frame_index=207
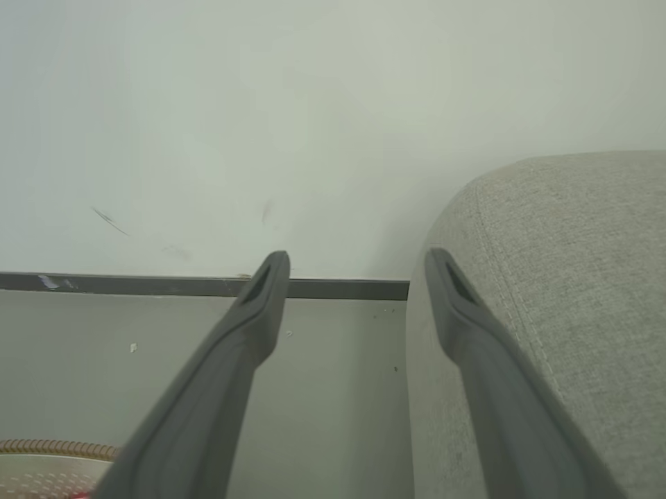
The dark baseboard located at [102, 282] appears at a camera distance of 615 millimetres.
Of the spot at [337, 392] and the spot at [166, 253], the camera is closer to the spot at [337, 392].
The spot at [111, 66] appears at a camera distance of 363 millimetres.
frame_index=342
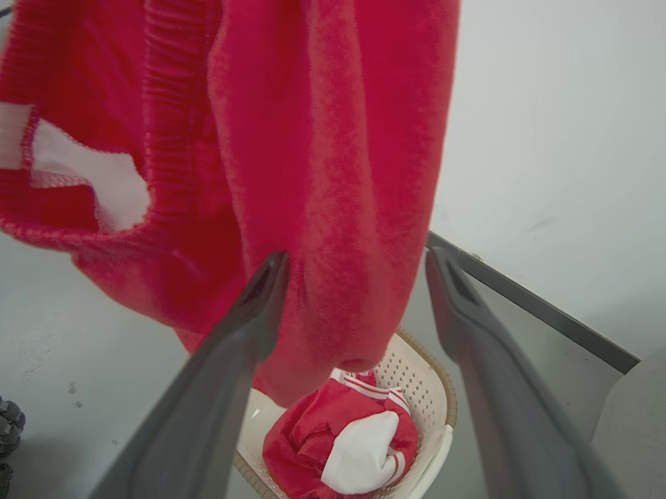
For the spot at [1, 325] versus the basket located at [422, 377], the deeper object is the spot at [1, 325].
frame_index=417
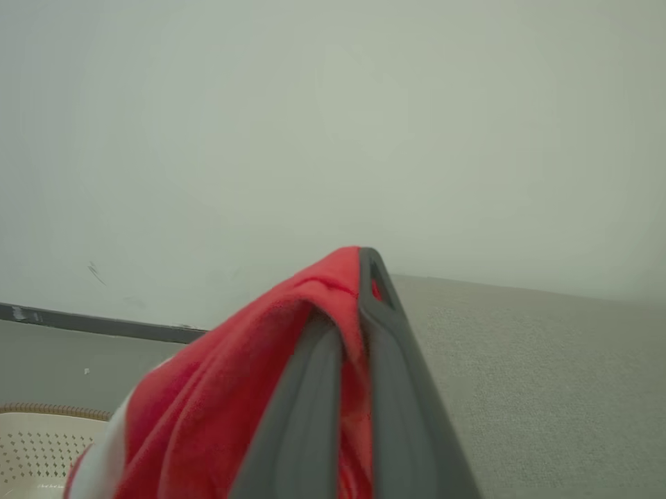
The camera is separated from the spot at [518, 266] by 654 millimetres.
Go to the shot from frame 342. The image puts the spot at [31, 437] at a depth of 476 millimetres.
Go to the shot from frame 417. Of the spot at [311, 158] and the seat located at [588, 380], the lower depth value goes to the seat located at [588, 380].
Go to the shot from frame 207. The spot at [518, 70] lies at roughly 320 millimetres from the camera.
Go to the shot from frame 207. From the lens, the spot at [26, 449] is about 293 millimetres away.
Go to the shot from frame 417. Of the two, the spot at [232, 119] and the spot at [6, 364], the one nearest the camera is the spot at [232, 119].
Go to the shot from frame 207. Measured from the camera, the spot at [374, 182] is 425 millimetres away.
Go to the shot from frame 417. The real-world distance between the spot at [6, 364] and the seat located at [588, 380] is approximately 968 millimetres.
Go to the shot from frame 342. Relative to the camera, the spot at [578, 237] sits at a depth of 499 millimetres.
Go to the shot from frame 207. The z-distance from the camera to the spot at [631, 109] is 329 millimetres.
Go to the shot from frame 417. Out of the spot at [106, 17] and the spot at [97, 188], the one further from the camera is the spot at [97, 188].
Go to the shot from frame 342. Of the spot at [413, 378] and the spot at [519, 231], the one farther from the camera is the spot at [519, 231].
